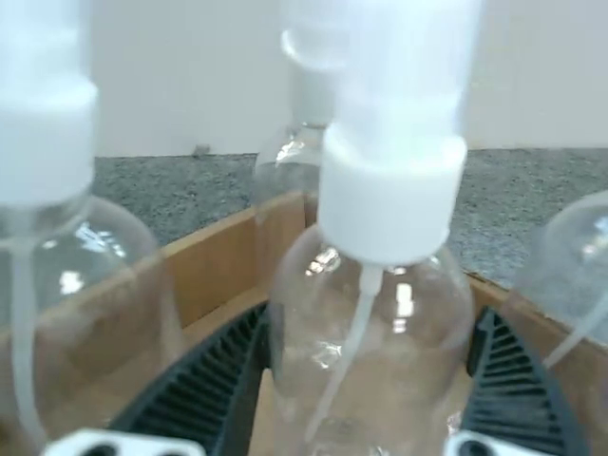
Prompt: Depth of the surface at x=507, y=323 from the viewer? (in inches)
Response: 4.2 inches

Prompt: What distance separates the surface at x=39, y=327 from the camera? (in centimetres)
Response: 8.0 centimetres

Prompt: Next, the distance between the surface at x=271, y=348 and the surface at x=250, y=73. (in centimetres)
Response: 22.7 centimetres

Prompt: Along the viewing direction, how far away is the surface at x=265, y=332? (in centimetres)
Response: 10.4 centimetres

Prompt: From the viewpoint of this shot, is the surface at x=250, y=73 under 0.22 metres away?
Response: No

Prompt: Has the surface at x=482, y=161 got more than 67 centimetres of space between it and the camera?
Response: No

